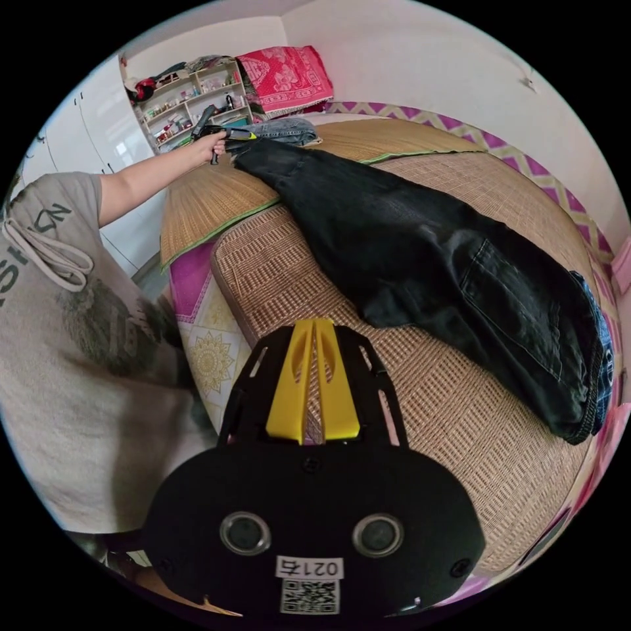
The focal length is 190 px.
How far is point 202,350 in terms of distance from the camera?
1.055 feet

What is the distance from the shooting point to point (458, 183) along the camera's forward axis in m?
0.48

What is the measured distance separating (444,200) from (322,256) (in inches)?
15.72

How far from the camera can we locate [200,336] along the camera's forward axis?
334 mm

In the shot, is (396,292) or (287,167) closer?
(396,292)

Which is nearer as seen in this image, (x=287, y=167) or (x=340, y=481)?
(x=340, y=481)

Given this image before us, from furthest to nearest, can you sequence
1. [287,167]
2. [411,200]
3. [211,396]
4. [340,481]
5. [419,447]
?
[287,167] > [411,200] > [211,396] > [419,447] > [340,481]

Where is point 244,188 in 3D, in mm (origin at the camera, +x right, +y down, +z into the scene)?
(-273, -501, 551)

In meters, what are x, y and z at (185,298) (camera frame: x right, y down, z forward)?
(-0.323, -0.063, 0.383)

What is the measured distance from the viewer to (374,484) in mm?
39

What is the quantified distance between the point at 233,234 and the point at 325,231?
0.25 metres

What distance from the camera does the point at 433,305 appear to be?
0.830ft

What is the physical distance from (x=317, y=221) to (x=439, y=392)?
0.41 meters

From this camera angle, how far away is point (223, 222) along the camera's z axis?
45.8 cm

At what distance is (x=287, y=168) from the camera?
53.4cm

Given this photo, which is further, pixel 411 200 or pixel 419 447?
pixel 411 200

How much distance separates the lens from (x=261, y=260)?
0.38 meters

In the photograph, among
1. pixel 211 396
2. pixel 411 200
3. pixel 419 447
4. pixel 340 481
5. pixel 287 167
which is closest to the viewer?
pixel 340 481

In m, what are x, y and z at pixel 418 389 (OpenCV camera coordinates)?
(0.147, 0.094, 0.240)

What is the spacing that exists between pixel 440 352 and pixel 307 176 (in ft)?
2.01

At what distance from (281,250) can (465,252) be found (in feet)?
1.23

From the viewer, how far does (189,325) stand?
348 millimetres

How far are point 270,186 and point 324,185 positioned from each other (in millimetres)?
200
